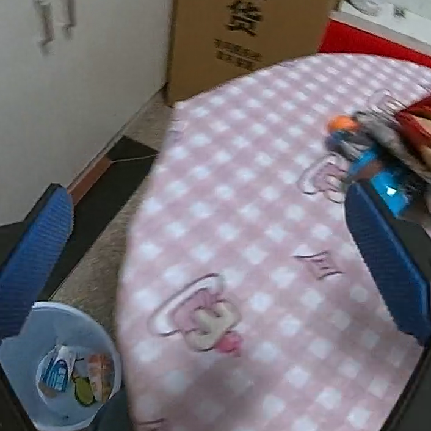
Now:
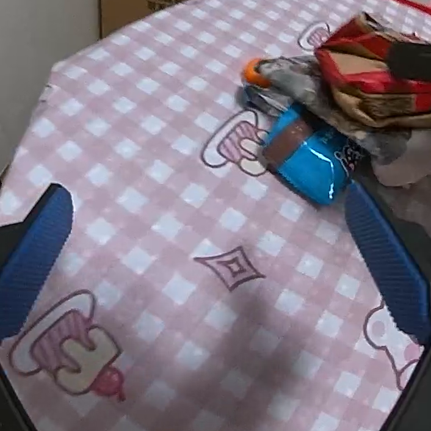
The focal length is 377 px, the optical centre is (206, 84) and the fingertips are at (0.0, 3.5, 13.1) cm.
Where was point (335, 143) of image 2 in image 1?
[399, 178]
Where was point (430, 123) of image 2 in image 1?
out of view
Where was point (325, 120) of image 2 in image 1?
[404, 162]
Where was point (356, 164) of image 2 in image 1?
[413, 196]
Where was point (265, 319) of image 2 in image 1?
[342, 303]
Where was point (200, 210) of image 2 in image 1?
[299, 223]
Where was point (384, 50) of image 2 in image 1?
out of view
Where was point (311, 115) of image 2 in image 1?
[390, 157]
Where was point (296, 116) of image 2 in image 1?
[374, 157]
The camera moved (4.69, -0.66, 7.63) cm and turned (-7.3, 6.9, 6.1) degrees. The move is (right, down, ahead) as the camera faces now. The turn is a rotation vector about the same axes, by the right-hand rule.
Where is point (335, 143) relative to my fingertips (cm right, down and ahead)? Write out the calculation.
Same point in image 1: (399, 178)
Lens distortion: too large to triangulate
Depth ≈ 20.5 cm
Right of the camera ≈ 7.4 cm
Down from the camera ≈ 3.4 cm
Offset = (right, down, depth) − fingertips = (7.4, 3.4, 20.5) − (0.0, 3.5, 13.1) = (7.4, -0.1, 7.4) cm
Between the fingers? no
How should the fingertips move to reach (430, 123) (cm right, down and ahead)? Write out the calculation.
Same point in image 1: out of view, so can't triangulate
Depth ≈ 17.7 cm
Right of the camera ≈ 12.1 cm
Down from the camera ≈ 2.1 cm
Offset = (right, down, depth) − fingertips = (12.1, 2.1, 17.7) − (0.0, 3.5, 13.1) = (12.1, -1.4, 4.6) cm
Between the fingers? no
